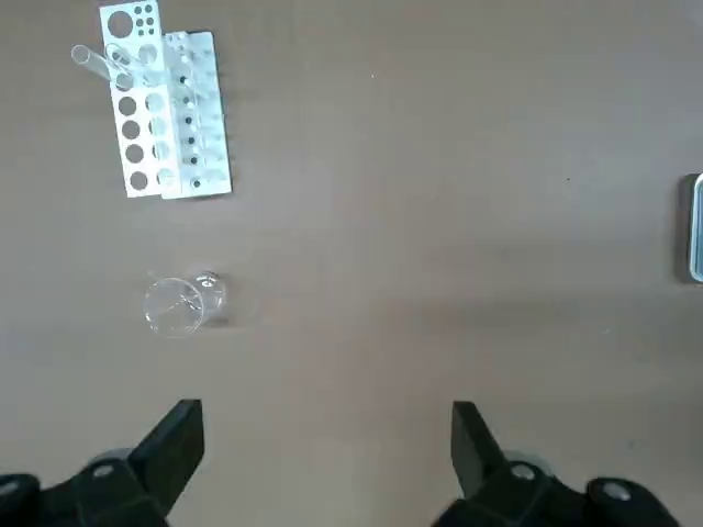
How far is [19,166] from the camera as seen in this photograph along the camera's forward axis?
62.5 centimetres

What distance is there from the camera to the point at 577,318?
1.986 ft

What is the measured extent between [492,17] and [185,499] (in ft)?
2.772

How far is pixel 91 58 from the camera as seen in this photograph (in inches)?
17.34

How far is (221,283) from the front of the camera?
0.628 metres

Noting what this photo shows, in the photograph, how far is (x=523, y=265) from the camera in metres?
0.601

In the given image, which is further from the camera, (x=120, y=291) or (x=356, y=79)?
(x=120, y=291)

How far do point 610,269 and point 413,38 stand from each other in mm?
420

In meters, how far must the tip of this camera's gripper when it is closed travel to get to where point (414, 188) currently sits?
0.480

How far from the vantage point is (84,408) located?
66.5 centimetres

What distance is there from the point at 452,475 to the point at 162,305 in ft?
1.667

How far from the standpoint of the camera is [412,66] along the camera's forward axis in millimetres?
578

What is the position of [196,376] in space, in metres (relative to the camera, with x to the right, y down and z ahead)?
(-0.240, 0.162, 0.648)

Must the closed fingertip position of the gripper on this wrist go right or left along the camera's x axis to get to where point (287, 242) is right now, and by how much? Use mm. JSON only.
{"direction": "left", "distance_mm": 87}

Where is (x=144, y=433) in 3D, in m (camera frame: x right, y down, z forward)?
(-0.328, 0.257, 0.664)

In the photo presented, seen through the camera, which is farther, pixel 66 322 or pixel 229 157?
pixel 66 322

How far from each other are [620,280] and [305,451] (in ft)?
1.718

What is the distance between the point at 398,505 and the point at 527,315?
0.352m

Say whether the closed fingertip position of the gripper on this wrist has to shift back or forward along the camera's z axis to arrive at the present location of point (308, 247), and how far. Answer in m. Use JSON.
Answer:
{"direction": "forward", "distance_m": 0.459}

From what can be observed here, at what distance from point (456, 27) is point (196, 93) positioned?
36.6cm

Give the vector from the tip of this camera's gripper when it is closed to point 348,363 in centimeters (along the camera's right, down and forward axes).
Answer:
(0.1, 8.9, 47.6)

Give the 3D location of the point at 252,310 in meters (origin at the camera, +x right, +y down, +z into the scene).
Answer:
(-0.150, 0.060, 0.630)

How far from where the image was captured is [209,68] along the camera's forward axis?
0.587m

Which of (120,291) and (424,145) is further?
(120,291)

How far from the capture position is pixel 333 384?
63.7 cm
